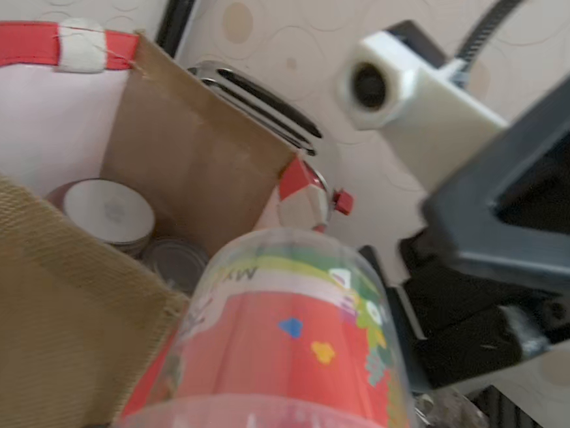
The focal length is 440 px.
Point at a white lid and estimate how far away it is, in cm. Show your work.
Location: (104, 206)
Edges: (70, 188), (150, 233)
Size in the image = sqrt((150 - 70)**2 + (233 - 188)**2) = 92 px
True size ~ 8.3 cm
Depth = focal length * true size / size in the image = 440 * 8.3 / 92 = 39.7 cm
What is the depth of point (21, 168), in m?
0.360
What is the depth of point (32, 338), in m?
0.208
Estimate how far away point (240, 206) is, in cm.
40.9
